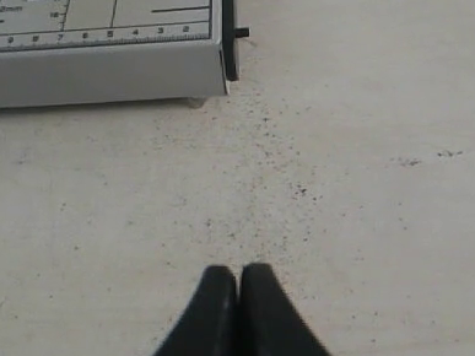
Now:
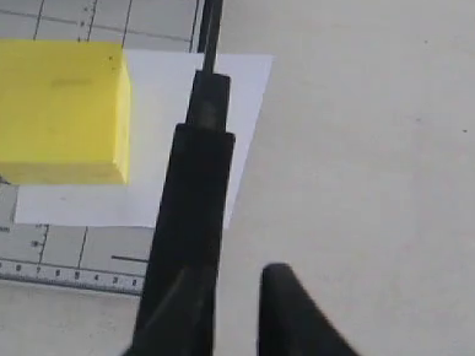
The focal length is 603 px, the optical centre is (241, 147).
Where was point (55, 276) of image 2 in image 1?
[83, 39]
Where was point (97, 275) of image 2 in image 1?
[136, 30]
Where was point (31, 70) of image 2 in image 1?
out of view
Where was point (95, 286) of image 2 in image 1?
[134, 40]
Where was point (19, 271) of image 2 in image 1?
[35, 42]
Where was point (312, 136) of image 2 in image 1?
out of view
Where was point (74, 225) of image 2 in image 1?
out of view
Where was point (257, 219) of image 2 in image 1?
[335, 6]
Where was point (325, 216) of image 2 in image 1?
out of view
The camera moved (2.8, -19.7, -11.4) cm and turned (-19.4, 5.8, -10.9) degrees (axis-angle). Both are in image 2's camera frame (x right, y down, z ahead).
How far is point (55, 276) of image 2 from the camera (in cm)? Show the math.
Same point in image 1: (83, 39)
Lens distortion: small
Without the rotation = (83, 39) rotated by (19.4, -5.8, 10.9) degrees = (37, -244)
Shift in y = -244 - 276 = -520 px
Pixels from centre = -244 - 147 = -391 px
Depth = (focal length · move down - pixels from centre · move ahead) / shift = (603 · (-19.7) - (-391) · (-11.4)) / (-520) = (-11879.1 - 4457.4) / (-520) = -16336.5 / (-520) = 31.4 cm
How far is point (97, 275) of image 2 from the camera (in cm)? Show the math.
Same point in image 1: (136, 30)
Lens distortion: small
Without the rotation = (136, 30) rotated by (19.4, -5.8, 10.9) degrees = (101, -240)
Shift in y = -240 - 275 = -515 px
Pixels from centre = -240 - 147 = -387 px
Depth = (focal length · move down - pixels from centre · move ahead) / shift = (603 · (-19.7) - (-387) · (-11.4)) / (-515) = (-11879.1 - 4411.8) / (-515) = -16290.9 / (-515) = 31.6 cm
